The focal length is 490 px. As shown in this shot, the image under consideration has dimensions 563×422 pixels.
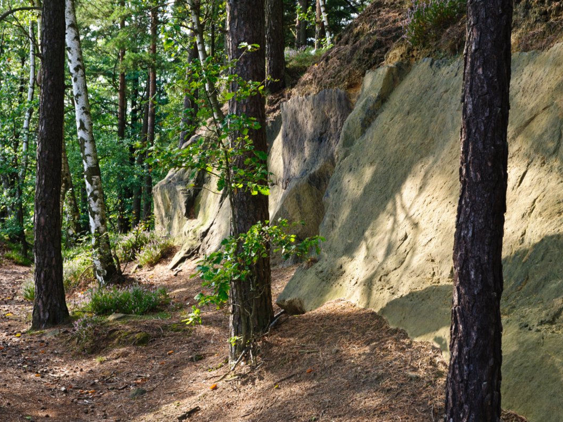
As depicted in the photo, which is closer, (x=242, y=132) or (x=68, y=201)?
(x=242, y=132)

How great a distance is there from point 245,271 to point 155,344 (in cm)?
284

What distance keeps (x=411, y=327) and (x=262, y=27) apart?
4.07 m

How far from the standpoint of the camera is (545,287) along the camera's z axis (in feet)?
13.0

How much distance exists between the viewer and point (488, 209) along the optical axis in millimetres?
3125

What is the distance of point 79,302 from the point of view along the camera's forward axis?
9.32 metres

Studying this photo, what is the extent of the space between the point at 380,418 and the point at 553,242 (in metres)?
1.99

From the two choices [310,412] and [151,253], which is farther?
[151,253]

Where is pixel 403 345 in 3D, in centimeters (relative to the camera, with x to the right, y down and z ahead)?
(115, 127, 468)

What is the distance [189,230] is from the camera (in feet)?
44.8

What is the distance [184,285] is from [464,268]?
8166 mm

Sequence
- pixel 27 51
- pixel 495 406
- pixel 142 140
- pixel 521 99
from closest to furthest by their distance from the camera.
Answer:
pixel 495 406, pixel 521 99, pixel 27 51, pixel 142 140

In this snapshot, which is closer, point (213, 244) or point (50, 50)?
point (50, 50)

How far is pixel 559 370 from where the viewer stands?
3.41m

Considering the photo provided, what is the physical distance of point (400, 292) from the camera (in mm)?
5324

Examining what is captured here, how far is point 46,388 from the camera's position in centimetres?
596

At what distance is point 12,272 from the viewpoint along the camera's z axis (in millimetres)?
14171

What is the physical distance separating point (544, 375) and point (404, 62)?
5607 mm

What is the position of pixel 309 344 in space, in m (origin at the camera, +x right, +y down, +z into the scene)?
(0.31, 1.46, 5.40)

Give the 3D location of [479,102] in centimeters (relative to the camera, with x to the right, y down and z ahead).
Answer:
(126, -69, 317)

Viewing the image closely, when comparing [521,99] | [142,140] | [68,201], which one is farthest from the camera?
[142,140]

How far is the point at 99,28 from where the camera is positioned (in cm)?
1996

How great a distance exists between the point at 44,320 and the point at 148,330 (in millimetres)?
1923
